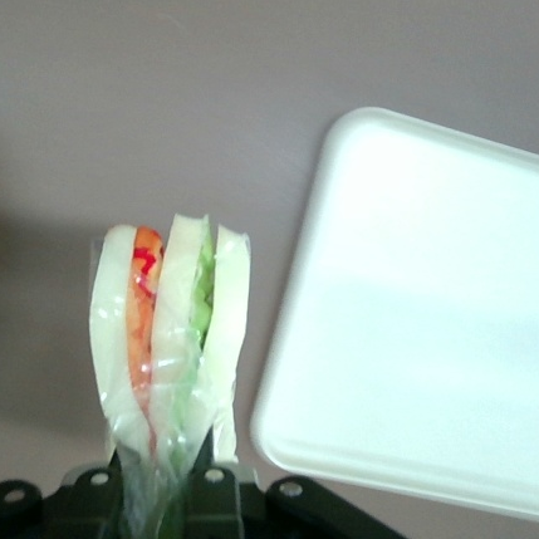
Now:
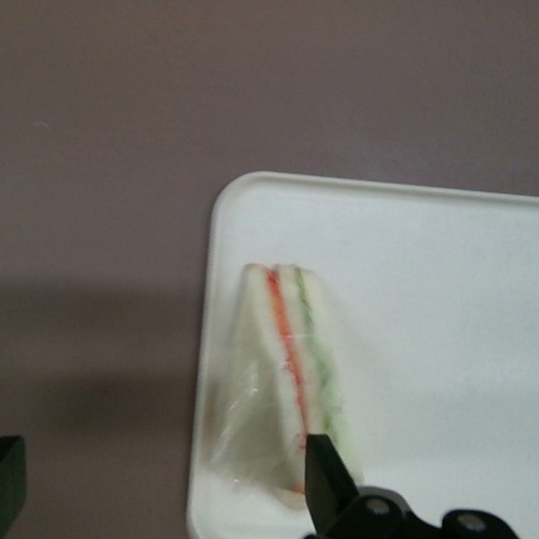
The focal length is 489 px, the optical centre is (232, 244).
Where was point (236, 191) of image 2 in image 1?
[350, 126]
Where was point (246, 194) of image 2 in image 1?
[359, 130]
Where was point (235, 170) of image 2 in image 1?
[351, 104]
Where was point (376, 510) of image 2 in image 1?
on the gripper
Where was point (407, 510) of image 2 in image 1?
on the gripper
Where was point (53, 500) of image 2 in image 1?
hidden
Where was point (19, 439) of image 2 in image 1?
on the gripper
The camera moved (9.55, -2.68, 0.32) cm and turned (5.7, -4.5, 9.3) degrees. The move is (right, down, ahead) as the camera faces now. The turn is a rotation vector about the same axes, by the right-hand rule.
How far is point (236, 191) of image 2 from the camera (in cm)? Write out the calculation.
In image 1: (350, 126)
Lens distortion: small
Corrected for the turn = (350, 126) rotated by (-5.7, 4.5, -9.3) degrees = (372, 154)
Disparity in x = 372 - 236 = 136 px
Pixels from centre = 372 - 232 = 140 px
Depth = (focal length * move right - pixels from centre * move ahead) / disparity = (489 * 9.55 - 140 * 0.32) / 136 = (4669.95 - 44.8) / 136 = 4625.15 / 136 = 34.0 cm
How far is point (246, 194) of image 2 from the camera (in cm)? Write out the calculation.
In image 1: (359, 130)
Lens distortion: small
Corrected for the turn = (359, 130) rotated by (-5.7, 4.5, -9.3) degrees = (381, 156)
Disparity in x = 381 - 246 = 135 px
Pixels from centre = 381 - 232 = 149 px
Depth = (focal length * move right - pixels from centre * move ahead) / disparity = (489 * 9.55 - 149 * 0.32) / 135 = (4669.95 - 47.68) / 135 = 4622.27 / 135 = 34.2 cm
